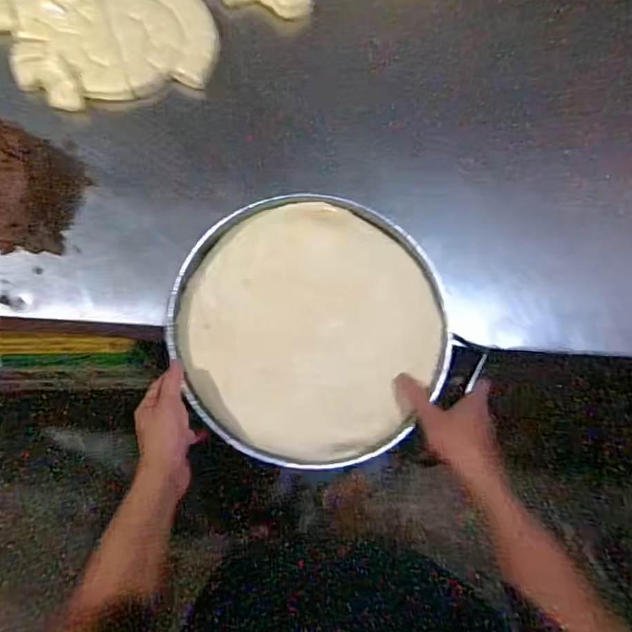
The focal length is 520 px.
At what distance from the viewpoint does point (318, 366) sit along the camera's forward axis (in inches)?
25.04

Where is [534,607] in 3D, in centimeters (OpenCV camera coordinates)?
(17.4, 23.5, 46.9)

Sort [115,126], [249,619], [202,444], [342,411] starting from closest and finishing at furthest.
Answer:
1. [249,619]
2. [202,444]
3. [342,411]
4. [115,126]

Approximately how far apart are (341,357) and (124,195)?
370 millimetres

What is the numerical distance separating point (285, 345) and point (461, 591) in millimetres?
299

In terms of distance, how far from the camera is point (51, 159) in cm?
64.3

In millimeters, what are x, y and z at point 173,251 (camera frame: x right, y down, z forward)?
(-195, -88, 685)

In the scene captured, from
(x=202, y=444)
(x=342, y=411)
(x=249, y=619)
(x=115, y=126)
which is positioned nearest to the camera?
(x=249, y=619)

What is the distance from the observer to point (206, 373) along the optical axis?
0.607 meters

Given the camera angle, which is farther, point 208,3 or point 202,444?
point 208,3

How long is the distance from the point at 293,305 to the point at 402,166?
246 millimetres

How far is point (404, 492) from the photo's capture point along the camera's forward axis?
55.1 cm

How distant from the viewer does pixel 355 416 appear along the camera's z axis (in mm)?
619

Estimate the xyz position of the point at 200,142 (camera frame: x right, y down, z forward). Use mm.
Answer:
(-173, -258, 741)

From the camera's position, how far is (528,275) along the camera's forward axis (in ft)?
2.314

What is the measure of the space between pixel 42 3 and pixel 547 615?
102.4 cm

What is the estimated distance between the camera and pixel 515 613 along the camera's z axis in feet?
1.556

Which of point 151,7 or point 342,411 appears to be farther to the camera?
point 151,7

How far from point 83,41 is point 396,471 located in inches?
29.73

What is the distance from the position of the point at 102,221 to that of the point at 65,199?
55 millimetres

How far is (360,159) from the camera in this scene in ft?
2.368

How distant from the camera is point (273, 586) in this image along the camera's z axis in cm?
49.7

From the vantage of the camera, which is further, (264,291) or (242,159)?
(242,159)
